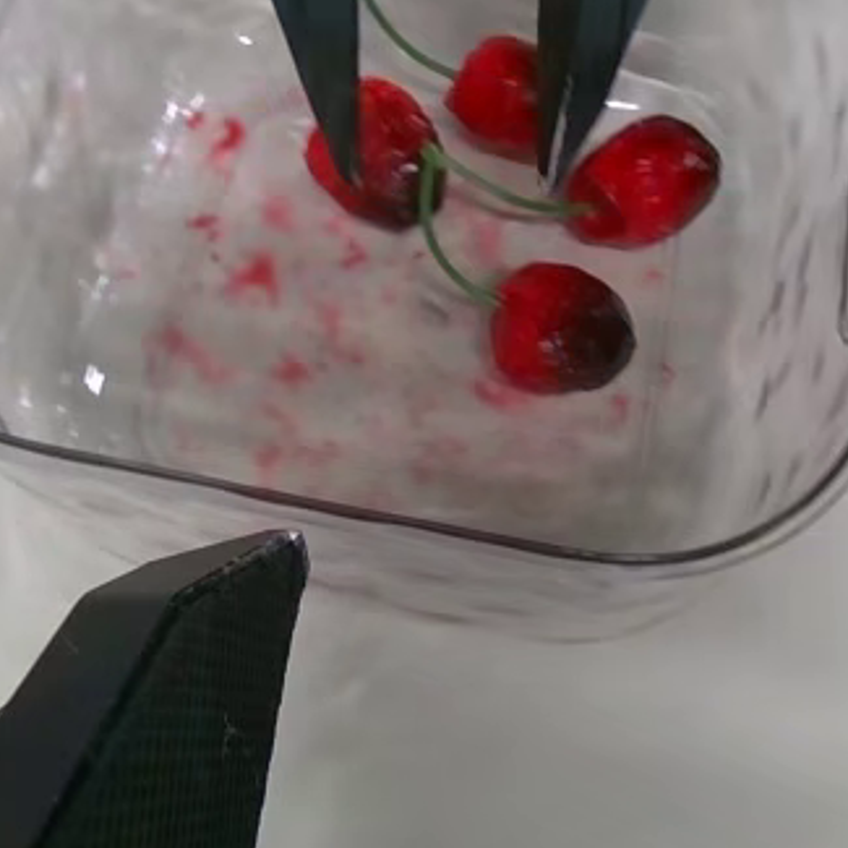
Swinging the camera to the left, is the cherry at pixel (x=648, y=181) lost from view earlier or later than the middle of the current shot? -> Earlier.
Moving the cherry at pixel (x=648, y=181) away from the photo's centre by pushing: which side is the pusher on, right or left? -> Left.
